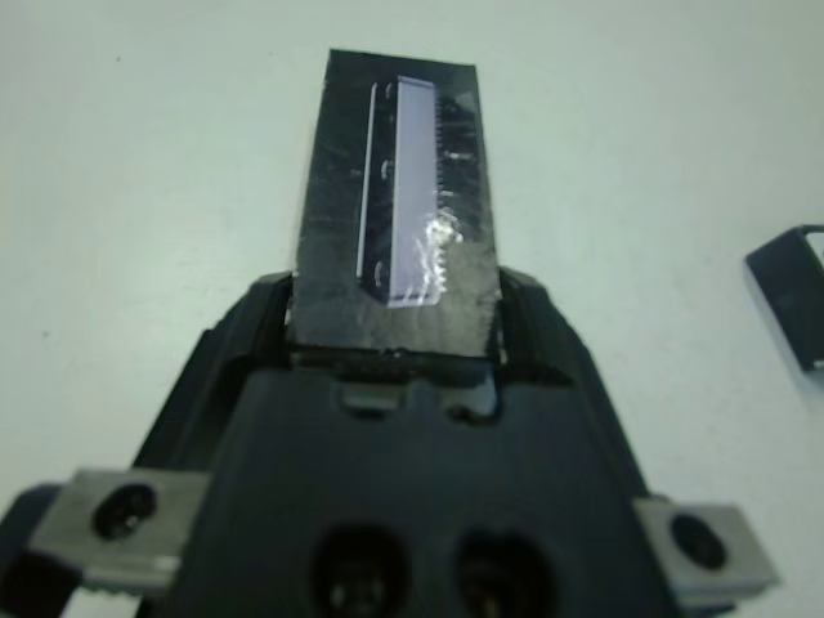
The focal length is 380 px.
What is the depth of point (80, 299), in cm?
12.4
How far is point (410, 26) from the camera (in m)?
0.197
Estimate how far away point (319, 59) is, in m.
0.181
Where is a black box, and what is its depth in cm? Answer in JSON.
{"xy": [395, 273], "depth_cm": 10.1}
